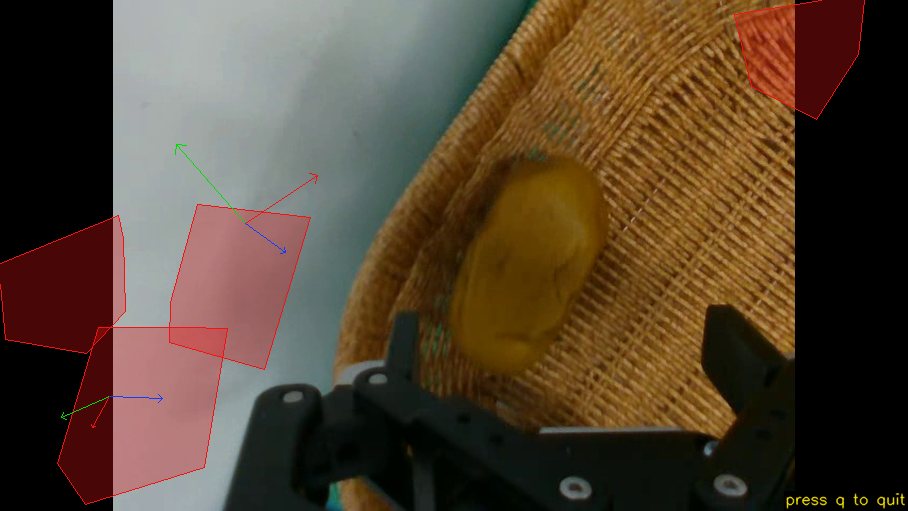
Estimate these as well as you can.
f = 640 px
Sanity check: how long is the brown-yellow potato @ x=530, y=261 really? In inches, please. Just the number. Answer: 3.6
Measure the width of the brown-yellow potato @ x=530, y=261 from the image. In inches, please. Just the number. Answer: 1.8
